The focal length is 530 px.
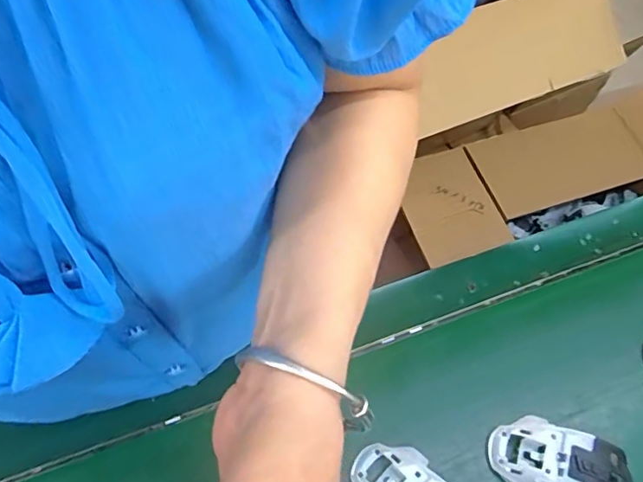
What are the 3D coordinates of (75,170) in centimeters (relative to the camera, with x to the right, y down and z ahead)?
(-7.9, -2.3, 17.6)

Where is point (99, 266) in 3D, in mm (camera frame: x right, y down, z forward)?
(-85, 10, 209)

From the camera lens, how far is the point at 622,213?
0.57 metres

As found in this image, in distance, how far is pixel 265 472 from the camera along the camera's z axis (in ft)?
0.57

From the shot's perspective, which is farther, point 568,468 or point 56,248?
point 568,468

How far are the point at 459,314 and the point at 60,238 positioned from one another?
403 mm

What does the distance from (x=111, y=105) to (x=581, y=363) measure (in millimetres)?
491

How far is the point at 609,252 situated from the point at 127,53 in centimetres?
52.9

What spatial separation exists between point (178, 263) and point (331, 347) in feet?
0.25

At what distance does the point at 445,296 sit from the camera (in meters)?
0.52

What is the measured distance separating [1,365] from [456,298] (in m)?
0.40

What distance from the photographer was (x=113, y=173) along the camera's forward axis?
17.4cm

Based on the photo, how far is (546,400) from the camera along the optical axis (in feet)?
1.59

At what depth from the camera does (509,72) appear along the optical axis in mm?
992

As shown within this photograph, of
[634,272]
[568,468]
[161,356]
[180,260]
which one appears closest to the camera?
[180,260]

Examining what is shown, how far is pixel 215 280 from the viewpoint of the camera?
0.27 metres

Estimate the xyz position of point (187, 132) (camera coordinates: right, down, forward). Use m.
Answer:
(-0.043, -0.035, 0.172)

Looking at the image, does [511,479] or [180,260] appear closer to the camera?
[180,260]

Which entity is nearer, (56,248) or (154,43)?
(154,43)

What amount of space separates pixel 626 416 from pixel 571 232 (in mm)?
190

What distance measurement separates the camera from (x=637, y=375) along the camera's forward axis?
19.33 inches

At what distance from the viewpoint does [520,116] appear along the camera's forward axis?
1341mm

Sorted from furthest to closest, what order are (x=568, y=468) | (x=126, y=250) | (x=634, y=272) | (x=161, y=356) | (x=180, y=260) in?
(x=634, y=272) → (x=568, y=468) → (x=161, y=356) → (x=180, y=260) → (x=126, y=250)
